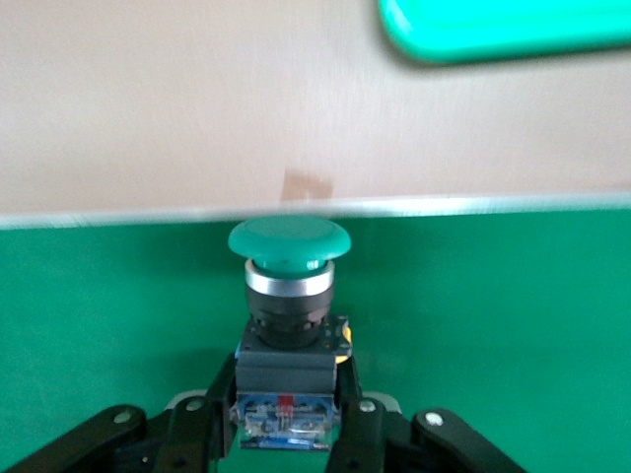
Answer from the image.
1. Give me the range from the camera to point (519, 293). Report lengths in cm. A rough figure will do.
16 cm
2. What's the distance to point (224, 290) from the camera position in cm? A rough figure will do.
17 cm
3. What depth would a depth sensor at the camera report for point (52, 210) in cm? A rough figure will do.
23 cm
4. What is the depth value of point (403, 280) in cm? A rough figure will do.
16 cm
